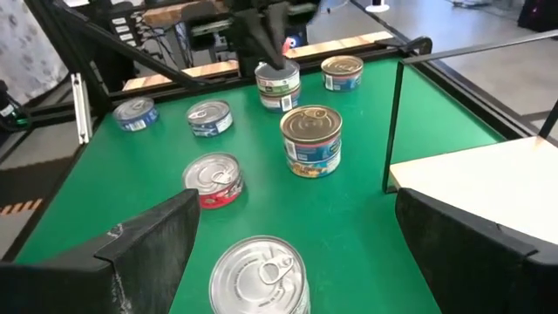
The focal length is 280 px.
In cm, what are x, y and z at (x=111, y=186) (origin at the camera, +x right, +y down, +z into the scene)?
(-27.6, 5.3, 47.5)

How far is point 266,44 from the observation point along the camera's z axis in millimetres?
352

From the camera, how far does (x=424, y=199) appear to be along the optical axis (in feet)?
0.305

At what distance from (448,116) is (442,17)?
3264mm

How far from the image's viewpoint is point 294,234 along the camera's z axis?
35.0 centimetres

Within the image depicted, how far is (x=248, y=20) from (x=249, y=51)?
0.132 ft

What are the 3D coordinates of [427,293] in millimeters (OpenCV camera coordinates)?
(150, 135, 273)

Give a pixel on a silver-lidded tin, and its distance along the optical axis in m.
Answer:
(259,278), 0.248 m

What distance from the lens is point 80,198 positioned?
1.519 ft

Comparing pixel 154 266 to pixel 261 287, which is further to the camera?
pixel 261 287

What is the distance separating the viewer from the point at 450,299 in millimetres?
80

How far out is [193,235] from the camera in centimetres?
9.9

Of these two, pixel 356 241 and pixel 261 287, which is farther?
pixel 356 241

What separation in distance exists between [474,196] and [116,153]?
58.1 cm

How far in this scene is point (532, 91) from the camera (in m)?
1.869

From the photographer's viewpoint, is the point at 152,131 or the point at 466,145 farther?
the point at 152,131

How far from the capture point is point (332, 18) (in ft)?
10.894

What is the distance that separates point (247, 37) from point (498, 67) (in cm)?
257.3
